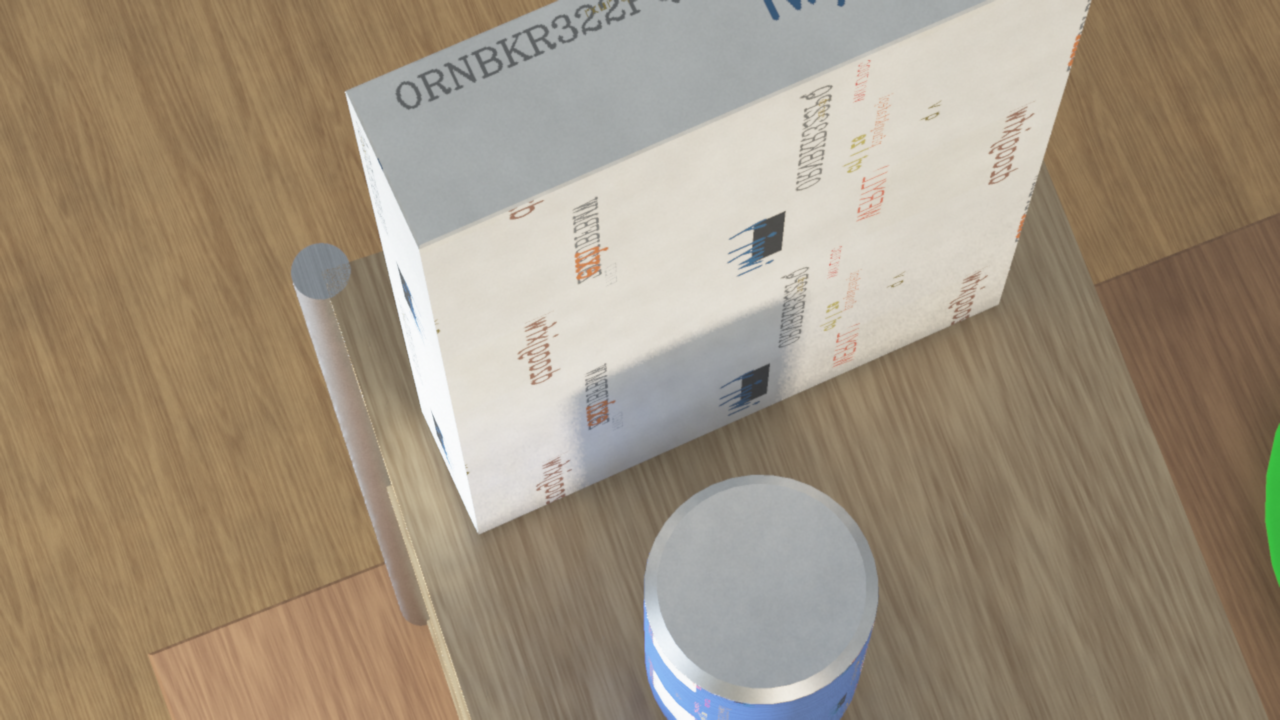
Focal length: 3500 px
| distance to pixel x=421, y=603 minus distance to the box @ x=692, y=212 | 0.73 metres |
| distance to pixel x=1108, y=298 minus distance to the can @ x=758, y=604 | 0.71 metres |
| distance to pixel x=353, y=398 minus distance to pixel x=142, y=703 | -1.25 metres |
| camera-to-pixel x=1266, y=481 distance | 1.76 metres |
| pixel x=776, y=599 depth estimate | 1.10 metres |
